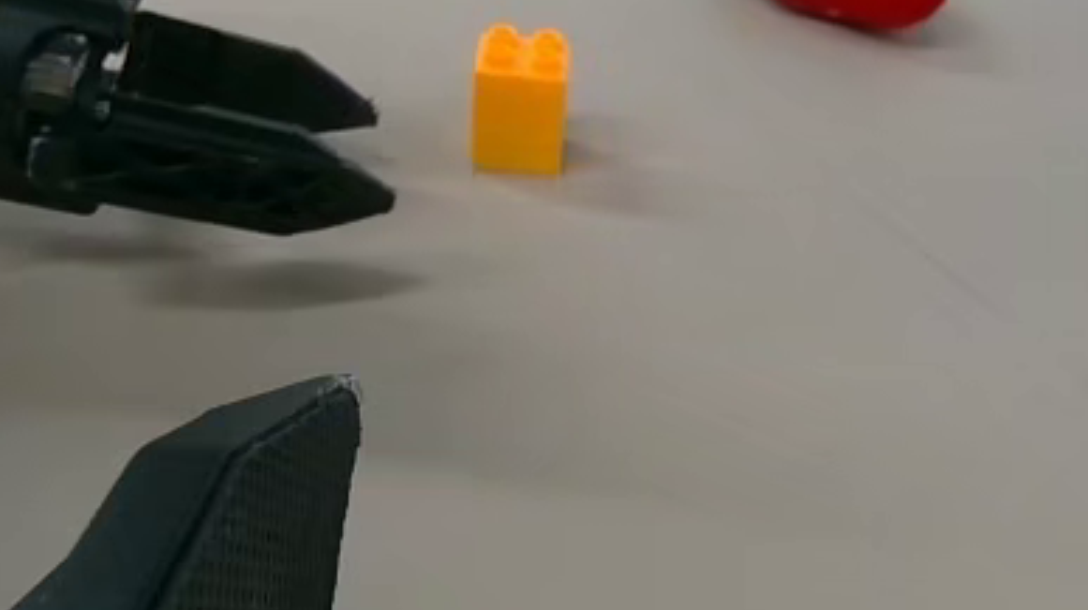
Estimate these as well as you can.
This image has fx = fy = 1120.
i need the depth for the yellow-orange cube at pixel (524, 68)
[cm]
around 35.6 cm
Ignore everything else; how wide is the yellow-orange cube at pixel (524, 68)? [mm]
around 29 mm
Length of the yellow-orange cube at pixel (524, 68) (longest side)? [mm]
around 46 mm
